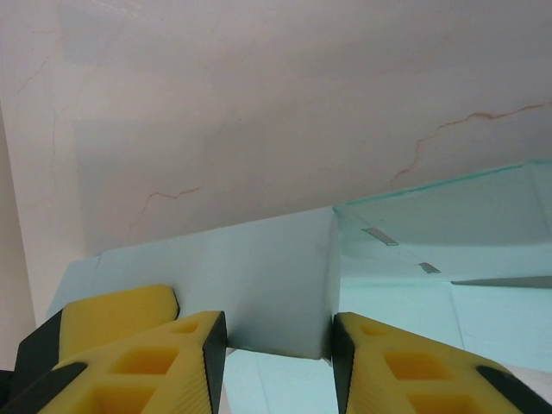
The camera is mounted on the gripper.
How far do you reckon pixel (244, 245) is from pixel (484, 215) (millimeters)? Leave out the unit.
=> 96
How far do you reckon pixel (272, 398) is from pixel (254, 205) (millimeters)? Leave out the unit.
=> 144
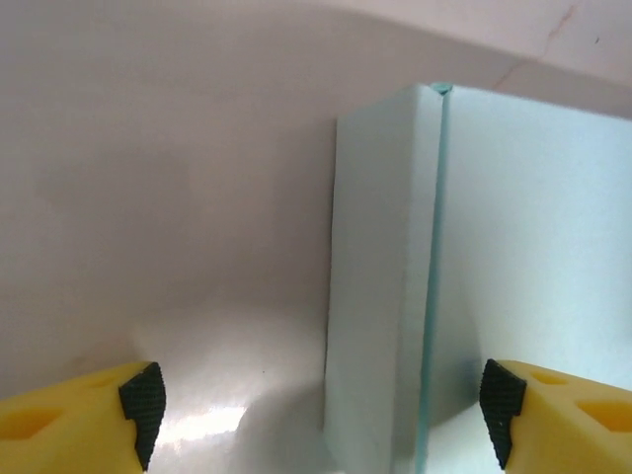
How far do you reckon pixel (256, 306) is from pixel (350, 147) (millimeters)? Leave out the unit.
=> 52
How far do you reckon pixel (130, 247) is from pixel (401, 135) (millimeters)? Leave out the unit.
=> 70
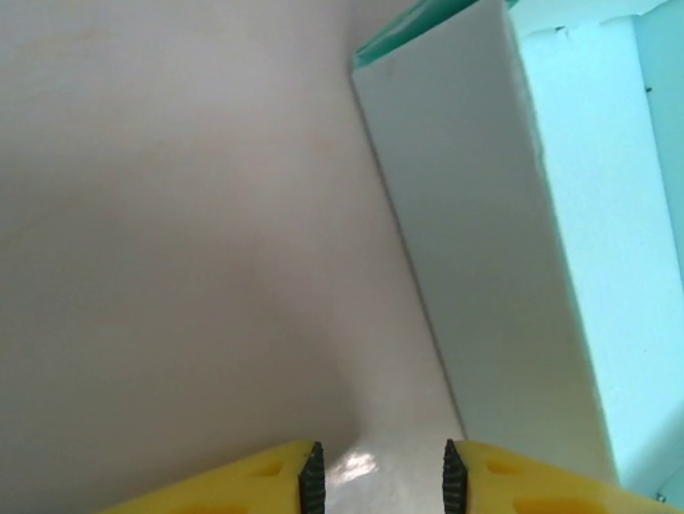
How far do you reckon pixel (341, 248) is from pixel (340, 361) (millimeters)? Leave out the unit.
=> 22
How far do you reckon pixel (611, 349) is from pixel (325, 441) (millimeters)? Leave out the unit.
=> 95
